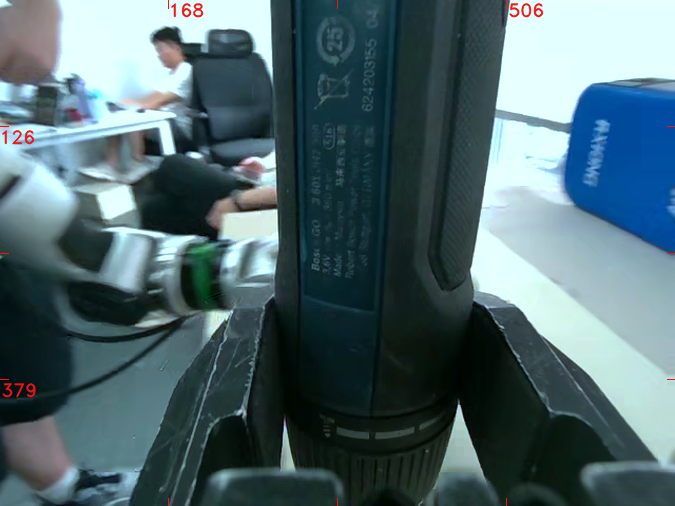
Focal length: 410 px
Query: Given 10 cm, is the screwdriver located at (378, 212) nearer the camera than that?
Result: Yes.
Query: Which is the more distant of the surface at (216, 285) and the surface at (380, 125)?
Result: surface at (216, 285)
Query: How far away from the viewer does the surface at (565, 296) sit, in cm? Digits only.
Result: 45.4
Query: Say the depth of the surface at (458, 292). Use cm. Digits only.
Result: 7.0
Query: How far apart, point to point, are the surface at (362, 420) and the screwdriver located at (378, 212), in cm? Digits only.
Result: 3.9
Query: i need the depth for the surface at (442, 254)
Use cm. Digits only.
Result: 6.4
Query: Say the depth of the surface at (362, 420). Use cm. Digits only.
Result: 7.5
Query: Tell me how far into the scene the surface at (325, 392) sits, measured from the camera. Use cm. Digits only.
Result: 7.4
